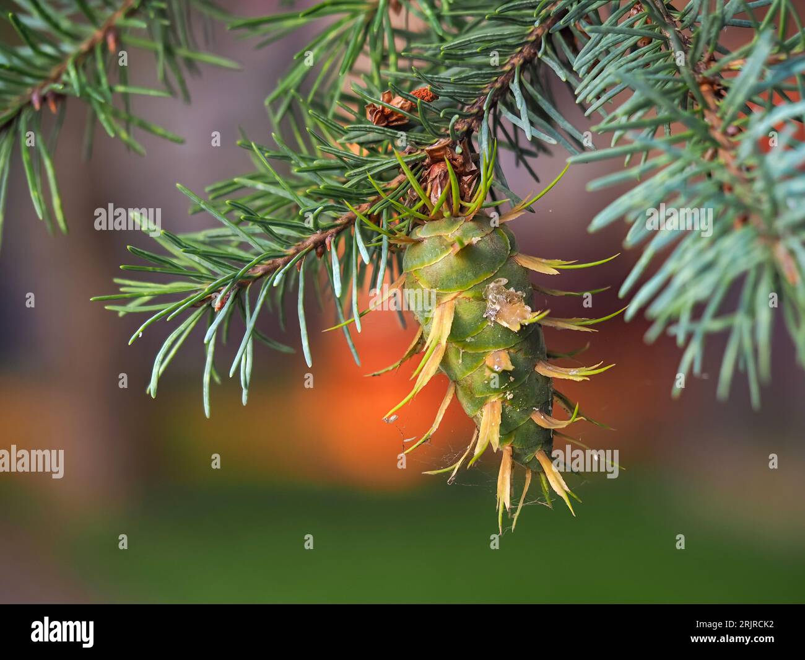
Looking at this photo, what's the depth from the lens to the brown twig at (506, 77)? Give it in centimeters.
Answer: 22.0cm
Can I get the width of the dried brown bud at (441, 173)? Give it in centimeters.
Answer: 1.1cm
